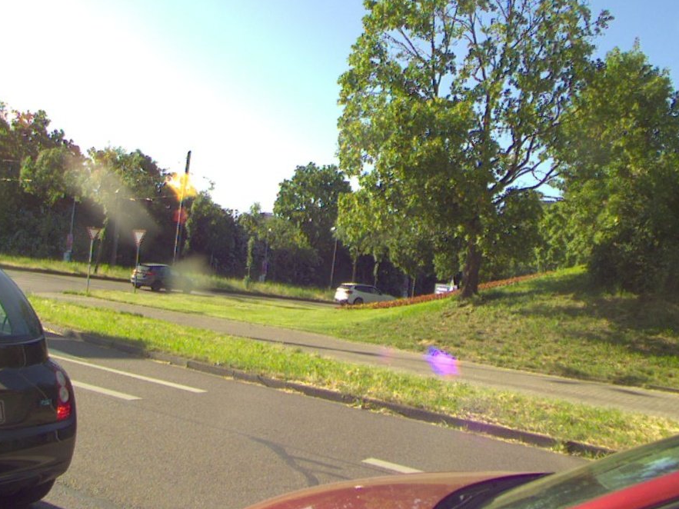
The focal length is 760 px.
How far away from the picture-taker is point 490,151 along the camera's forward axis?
1994 centimetres

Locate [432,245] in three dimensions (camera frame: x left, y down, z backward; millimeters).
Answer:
(-5051, -431, -42649)

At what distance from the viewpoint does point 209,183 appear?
6242cm

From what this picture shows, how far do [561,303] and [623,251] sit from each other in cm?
214

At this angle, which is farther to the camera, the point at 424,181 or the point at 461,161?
the point at 461,161

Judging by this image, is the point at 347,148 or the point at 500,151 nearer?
the point at 500,151

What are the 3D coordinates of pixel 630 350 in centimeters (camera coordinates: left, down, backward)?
(-675, 216, -1823)

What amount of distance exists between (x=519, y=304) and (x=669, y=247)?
431cm

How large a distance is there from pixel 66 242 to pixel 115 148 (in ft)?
104

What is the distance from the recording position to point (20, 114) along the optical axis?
75.9 meters

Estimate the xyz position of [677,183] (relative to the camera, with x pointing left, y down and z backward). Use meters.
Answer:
(-8.98, -1.81, -21.22)

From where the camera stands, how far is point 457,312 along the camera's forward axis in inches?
940

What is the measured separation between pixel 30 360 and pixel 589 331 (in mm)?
17763

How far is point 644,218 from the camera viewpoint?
21869mm

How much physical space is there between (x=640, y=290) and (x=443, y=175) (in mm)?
5987

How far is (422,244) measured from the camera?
1651 inches

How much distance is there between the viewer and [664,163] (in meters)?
25.5

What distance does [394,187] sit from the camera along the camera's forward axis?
21.0m

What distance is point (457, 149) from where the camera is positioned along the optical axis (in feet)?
72.2

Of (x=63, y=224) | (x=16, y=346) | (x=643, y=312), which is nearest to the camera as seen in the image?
(x=16, y=346)

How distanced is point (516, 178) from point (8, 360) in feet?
76.2

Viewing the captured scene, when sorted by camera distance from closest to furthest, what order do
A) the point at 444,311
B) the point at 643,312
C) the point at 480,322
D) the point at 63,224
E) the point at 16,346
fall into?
the point at 16,346, the point at 643,312, the point at 480,322, the point at 444,311, the point at 63,224

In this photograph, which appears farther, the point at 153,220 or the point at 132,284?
the point at 153,220
